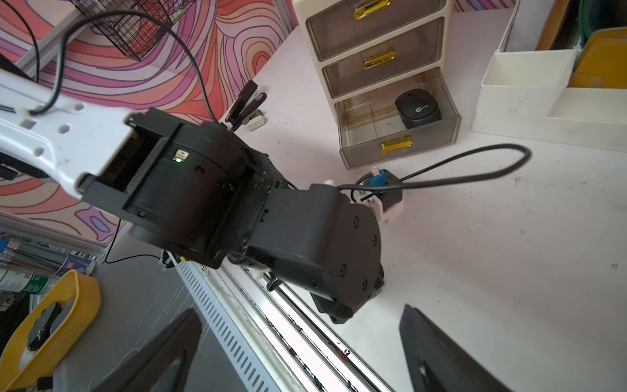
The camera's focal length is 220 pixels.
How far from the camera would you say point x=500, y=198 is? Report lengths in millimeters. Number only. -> 323
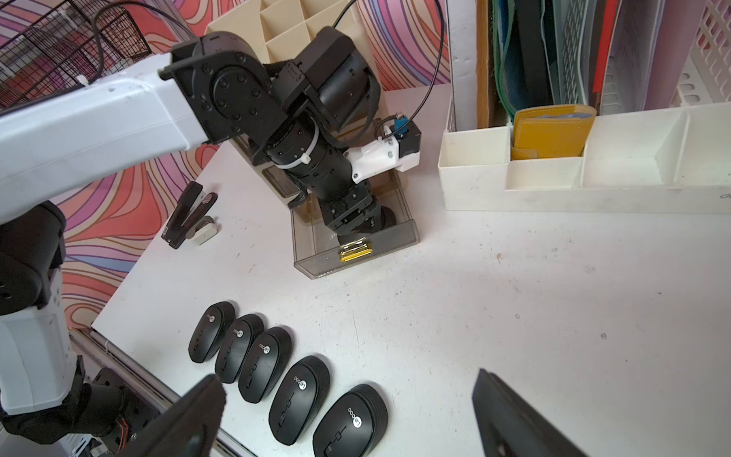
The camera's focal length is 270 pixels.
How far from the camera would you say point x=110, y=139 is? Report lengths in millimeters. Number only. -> 202
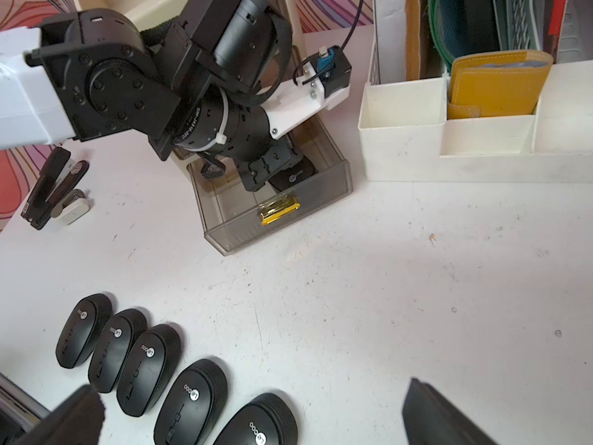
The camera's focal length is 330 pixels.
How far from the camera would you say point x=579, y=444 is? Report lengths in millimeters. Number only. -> 283
